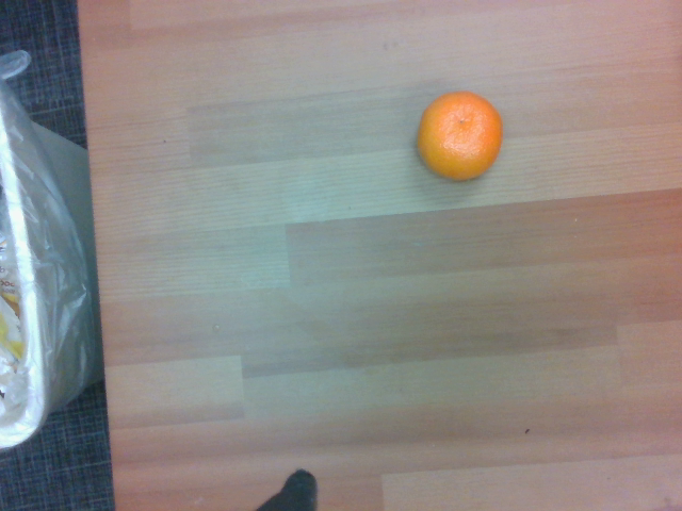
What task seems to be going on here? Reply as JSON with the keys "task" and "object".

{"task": "probably picking up a fruit from the table", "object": "tangerine"}

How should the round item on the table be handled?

Grip it gently around its sides so the skin isn't crushed and it doesn't roll away.

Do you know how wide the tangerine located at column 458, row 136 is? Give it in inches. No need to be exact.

2in

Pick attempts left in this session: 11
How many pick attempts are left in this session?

11 pick attempts

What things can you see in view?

Orange citrus fruit, wooden tabletop, plastic-lined bin, dark gripper tip

